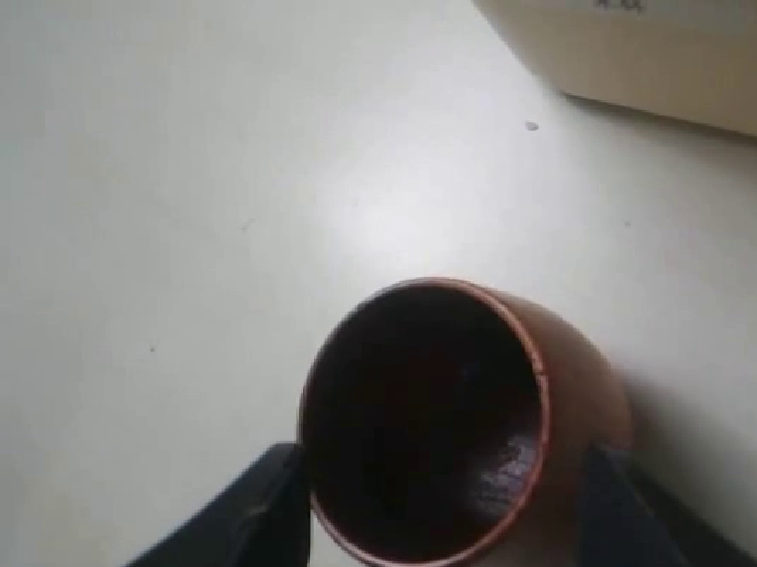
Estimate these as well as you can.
Can you confirm the bin at (708, 61) lies to the right of the end effector?
=> yes
Distance from the jaw tips to the wooden cup at (440, 423) along the approach axis?
=> In the gripper's forward direction, the gap from the tips to the wooden cup at (440, 423) measures 8.6cm.
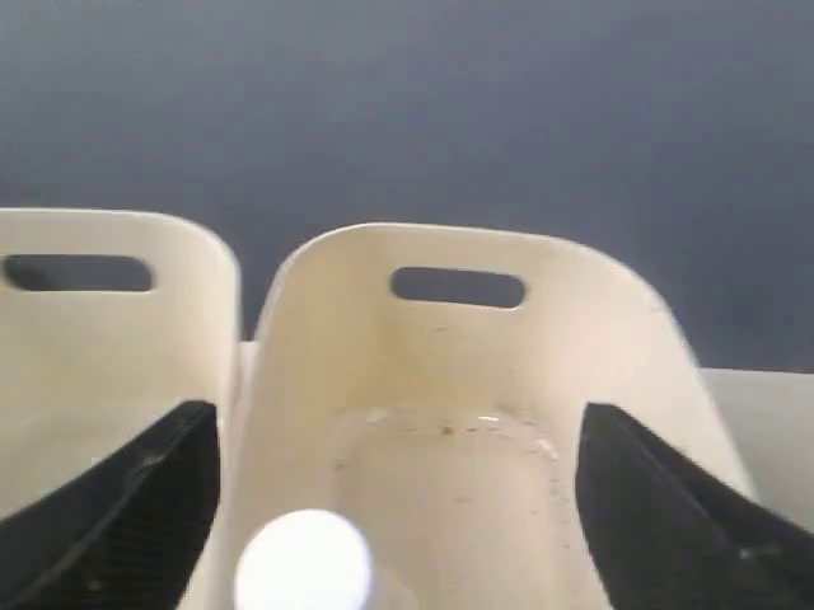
Can you confirm the bin at (458, 343) lies to the right of the end effector?
=> yes
Distance from the jaw tips to the bin at (458, 343) along the approach axis?
=> In the gripper's forward direction, the gap from the tips to the bin at (458, 343) measures 22.6cm.
